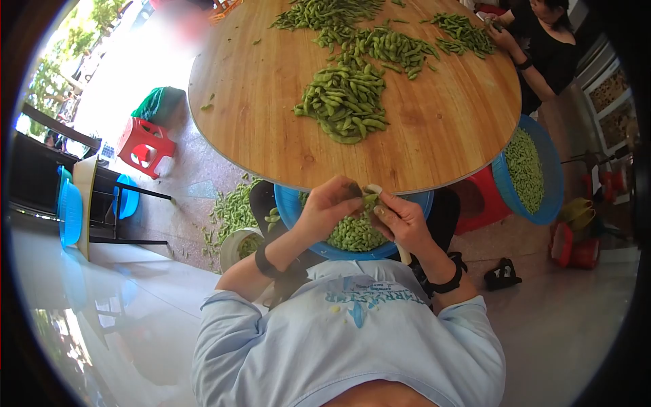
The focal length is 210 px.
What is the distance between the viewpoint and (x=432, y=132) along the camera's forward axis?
38.1 centimetres

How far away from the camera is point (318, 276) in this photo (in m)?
0.430

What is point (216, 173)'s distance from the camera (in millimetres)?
1245

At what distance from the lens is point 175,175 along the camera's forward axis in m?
1.308

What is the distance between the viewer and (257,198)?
0.600 metres

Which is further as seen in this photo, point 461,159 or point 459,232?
point 459,232

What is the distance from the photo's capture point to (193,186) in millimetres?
1256

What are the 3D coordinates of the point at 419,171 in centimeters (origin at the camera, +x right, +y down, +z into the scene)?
(17.5, -4.8, 37.3)

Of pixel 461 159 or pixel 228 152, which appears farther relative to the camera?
pixel 228 152

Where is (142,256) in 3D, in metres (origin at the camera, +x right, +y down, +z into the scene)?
(-1.595, 0.513, 1.187)

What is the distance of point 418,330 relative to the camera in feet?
0.674

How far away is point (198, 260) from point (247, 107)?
121.0 cm

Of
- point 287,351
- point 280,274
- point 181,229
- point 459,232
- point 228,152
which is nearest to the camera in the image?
point 287,351

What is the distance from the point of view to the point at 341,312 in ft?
0.811

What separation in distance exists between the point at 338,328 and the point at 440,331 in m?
0.138

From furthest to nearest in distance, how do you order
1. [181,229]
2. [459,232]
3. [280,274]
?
[181,229]
[459,232]
[280,274]

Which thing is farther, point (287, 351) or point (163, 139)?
point (163, 139)

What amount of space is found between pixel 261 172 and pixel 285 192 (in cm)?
14.4

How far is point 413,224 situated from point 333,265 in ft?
0.703

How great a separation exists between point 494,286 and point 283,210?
1.269m

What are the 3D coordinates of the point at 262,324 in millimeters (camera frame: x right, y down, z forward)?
(-101, 194, 262)

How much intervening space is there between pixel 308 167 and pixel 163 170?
1.609 metres

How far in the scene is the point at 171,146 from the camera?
1.319 meters
